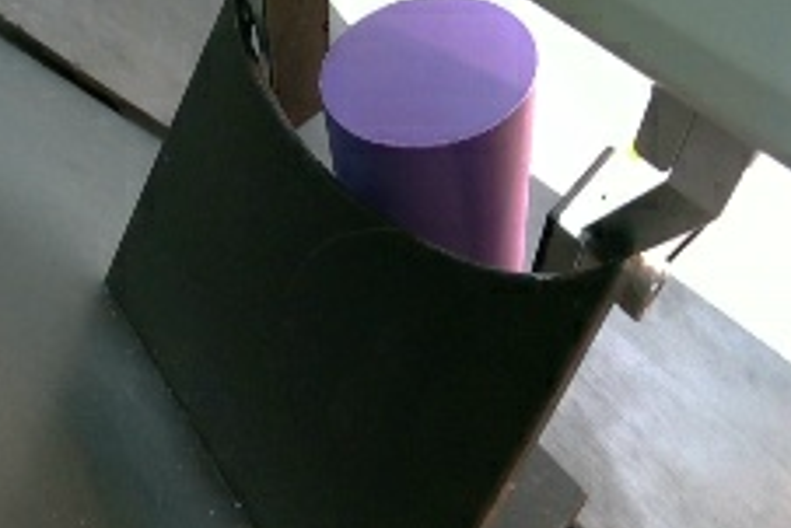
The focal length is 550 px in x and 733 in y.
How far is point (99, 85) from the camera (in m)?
0.339
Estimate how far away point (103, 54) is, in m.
0.341
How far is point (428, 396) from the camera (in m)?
0.104
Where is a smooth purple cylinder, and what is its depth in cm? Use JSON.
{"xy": [428, 103], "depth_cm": 11.6}
